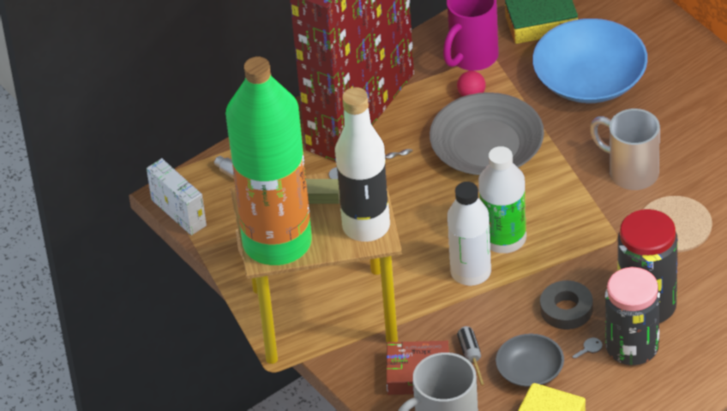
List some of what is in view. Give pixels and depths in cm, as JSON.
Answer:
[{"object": "ball", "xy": [471, 83], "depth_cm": 458.3}, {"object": "mug", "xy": [631, 147], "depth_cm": 441.9}]

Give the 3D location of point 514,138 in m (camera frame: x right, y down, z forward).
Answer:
(0.207, -0.092, 4.552)

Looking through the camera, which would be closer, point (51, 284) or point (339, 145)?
point (339, 145)

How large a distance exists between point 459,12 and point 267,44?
0.40 metres

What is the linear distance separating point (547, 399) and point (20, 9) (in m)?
0.94

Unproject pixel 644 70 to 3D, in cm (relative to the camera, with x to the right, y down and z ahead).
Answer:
(38.5, -18.5, 457.3)

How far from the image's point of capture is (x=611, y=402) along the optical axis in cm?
423.4

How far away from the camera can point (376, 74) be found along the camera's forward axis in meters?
4.54

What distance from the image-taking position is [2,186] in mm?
5831

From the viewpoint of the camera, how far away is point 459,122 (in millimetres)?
4571

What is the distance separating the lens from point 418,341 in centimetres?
432.2

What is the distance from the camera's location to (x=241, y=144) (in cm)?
402.4

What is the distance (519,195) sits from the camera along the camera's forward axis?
435.0cm

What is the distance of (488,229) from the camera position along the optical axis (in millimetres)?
4329

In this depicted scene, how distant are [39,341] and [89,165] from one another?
2.661 feet

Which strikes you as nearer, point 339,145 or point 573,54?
point 339,145

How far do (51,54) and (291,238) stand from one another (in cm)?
65.9

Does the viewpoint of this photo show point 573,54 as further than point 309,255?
Yes
